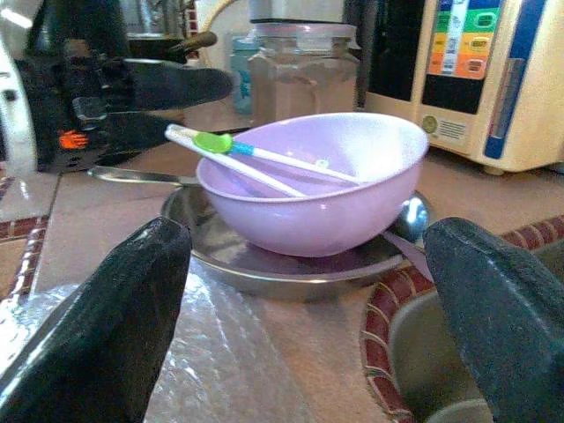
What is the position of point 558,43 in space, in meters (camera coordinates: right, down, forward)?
(0.222, -0.130, 0.284)

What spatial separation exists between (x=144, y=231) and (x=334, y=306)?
13.9cm

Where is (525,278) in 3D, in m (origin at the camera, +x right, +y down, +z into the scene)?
(0.045, 0.014, 0.065)

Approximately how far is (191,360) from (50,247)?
0.160 metres

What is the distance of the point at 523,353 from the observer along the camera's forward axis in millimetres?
62

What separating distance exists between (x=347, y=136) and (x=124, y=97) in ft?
0.521

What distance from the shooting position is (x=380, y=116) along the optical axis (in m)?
0.255

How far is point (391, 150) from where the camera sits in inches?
9.69

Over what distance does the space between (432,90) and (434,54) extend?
36 millimetres

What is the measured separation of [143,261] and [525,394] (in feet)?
0.247

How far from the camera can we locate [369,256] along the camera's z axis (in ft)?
0.725

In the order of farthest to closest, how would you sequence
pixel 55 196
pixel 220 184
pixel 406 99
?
pixel 406 99, pixel 55 196, pixel 220 184

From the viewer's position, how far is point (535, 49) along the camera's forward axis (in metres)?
0.289

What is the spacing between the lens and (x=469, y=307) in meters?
0.078

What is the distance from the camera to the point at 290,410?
14.3cm

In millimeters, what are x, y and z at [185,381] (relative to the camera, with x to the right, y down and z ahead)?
(-43, 77, 154)

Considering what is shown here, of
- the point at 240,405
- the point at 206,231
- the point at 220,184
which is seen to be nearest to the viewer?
the point at 240,405

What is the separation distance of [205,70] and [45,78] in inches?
3.52

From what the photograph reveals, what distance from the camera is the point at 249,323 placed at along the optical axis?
185 mm

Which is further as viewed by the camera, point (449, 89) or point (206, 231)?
point (449, 89)

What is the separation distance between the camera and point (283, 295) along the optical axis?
18.1 centimetres

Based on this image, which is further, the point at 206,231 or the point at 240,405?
the point at 206,231

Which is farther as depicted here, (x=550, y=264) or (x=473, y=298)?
(x=550, y=264)
